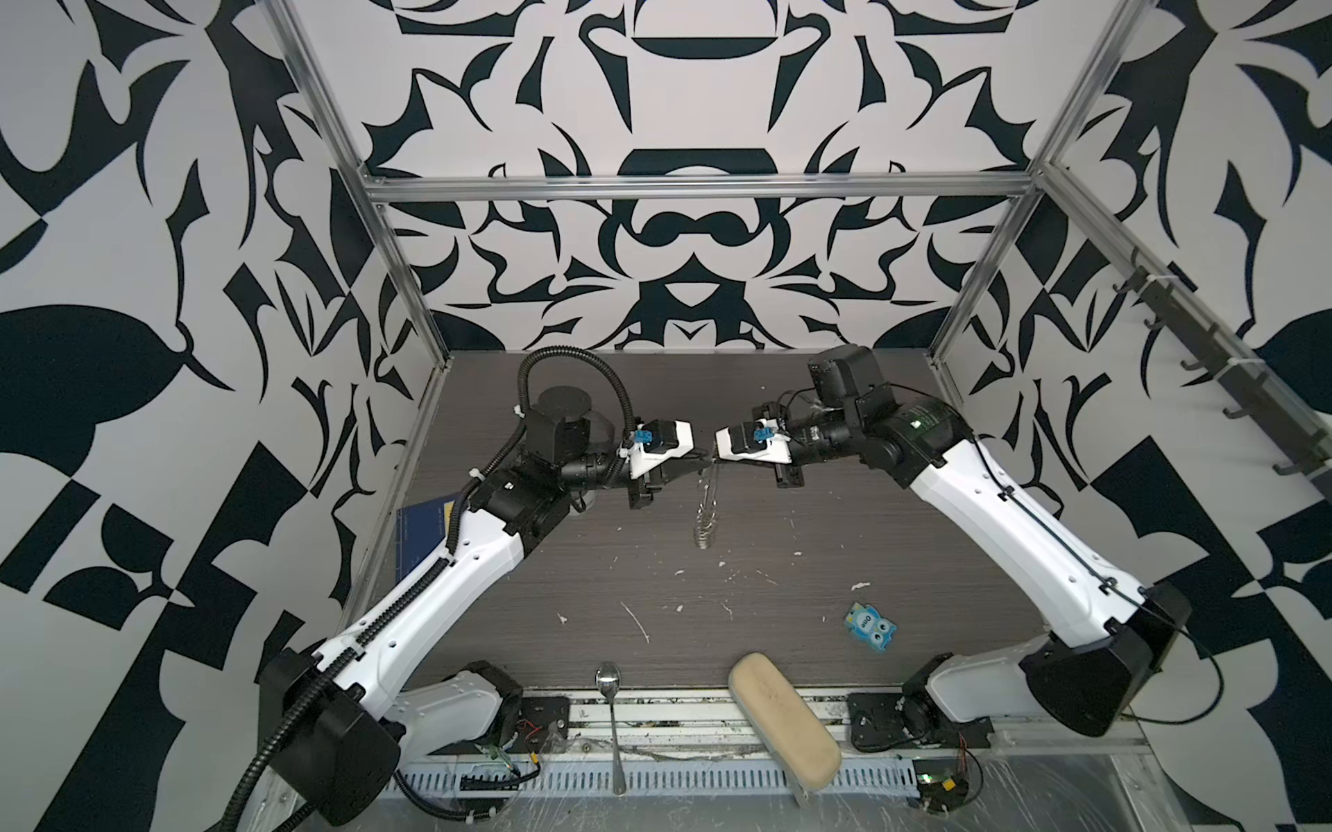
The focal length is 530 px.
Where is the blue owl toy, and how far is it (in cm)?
(866, 621), 83.4 cm
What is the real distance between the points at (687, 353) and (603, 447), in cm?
66.6
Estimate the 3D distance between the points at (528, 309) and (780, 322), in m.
0.577
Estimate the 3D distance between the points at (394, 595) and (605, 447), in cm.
25.5
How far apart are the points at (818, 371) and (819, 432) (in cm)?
6.9
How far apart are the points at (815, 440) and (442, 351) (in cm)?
97.8
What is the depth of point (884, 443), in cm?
50.2
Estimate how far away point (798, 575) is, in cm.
90.6
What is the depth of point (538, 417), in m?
0.534
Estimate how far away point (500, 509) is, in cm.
53.2
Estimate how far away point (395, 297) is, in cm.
109.3
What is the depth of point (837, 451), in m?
0.587
